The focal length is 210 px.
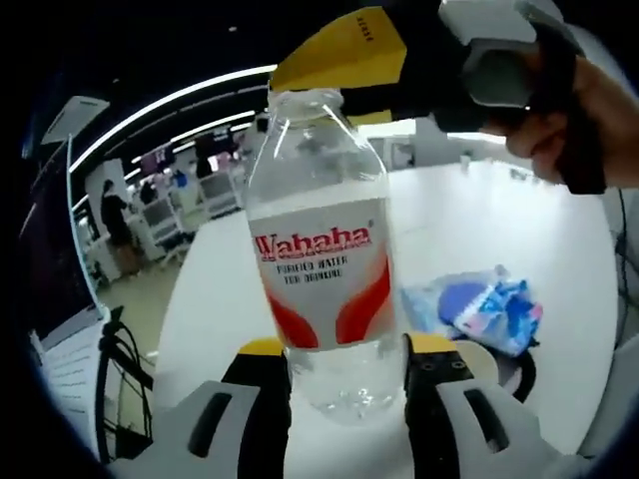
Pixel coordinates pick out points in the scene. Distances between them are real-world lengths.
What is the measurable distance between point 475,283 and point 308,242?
13.16 inches

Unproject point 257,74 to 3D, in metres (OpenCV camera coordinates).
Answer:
(-1.781, -3.642, 3.148)

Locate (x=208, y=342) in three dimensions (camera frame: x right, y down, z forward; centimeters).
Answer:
(-22.1, 16.2, 27.6)

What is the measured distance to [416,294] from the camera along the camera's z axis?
0.973ft

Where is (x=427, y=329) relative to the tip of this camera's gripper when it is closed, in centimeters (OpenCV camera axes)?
(11.8, 6.2, 12.6)

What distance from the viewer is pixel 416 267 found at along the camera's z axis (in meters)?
0.38

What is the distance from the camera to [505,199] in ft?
2.09

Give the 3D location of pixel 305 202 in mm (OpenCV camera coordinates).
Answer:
(-11, -13, 64)

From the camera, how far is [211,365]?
0.24m

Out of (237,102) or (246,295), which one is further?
(237,102)

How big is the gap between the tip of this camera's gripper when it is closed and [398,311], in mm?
203

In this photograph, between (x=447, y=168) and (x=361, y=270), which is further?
(x=447, y=168)

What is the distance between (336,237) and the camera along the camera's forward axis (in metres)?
0.07

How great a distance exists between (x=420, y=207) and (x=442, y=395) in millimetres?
649

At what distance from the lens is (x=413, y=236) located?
488 millimetres

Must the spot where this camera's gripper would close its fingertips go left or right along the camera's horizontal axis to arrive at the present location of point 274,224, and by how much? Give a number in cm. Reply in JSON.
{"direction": "left", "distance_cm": 1.9}

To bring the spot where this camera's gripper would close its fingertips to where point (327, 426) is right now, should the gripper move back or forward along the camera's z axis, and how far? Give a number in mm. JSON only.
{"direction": "forward", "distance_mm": 41}

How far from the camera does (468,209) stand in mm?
584

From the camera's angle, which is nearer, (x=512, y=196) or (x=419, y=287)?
(x=419, y=287)

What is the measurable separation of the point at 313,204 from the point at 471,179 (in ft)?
3.68

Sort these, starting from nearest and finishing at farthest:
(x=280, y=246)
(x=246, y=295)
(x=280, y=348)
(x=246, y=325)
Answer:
(x=280, y=246) → (x=280, y=348) → (x=246, y=325) → (x=246, y=295)

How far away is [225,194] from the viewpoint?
2178 millimetres

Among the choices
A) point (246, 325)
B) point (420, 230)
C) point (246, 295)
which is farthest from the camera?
point (420, 230)

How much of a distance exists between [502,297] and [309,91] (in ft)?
1.08

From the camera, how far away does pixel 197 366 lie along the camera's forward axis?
0.23 meters

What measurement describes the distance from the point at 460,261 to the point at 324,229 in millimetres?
395

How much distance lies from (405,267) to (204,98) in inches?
204.16
